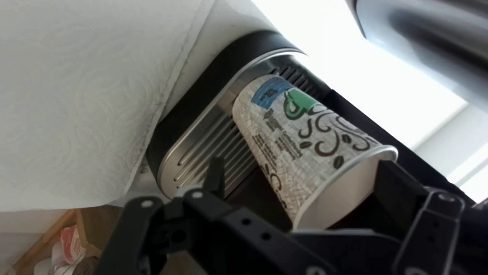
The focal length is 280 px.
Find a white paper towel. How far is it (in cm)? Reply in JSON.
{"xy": [93, 54], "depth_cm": 19.2}
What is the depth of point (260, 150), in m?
0.213
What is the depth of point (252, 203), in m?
0.319
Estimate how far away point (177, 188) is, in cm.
27.9
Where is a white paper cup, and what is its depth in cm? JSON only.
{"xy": [317, 156], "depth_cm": 17.4}
